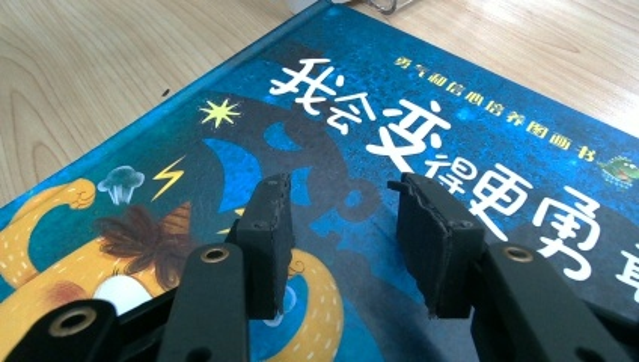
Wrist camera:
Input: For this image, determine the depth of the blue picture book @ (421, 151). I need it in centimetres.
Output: About 12.8 centimetres.
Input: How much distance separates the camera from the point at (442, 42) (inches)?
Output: About 8.3 inches.
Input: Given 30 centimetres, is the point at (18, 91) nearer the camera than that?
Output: Yes.
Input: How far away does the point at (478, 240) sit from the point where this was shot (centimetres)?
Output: About 6.7 centimetres.
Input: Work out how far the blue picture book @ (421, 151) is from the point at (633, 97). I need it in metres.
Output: About 0.153 metres.
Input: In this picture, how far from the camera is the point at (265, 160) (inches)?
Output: About 5.0 inches.
